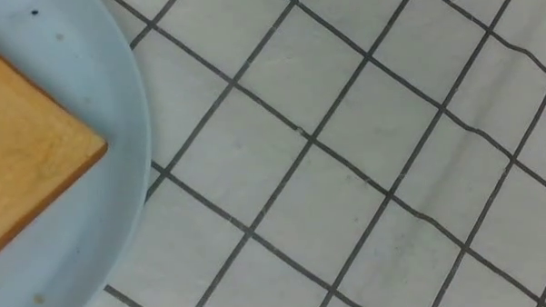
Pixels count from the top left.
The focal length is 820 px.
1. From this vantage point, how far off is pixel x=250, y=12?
34.8 cm
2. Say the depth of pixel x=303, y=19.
35.4 cm
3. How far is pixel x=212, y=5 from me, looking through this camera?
34.4 cm
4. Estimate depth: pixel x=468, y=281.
33.6 cm
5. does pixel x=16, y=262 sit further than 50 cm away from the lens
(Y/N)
N
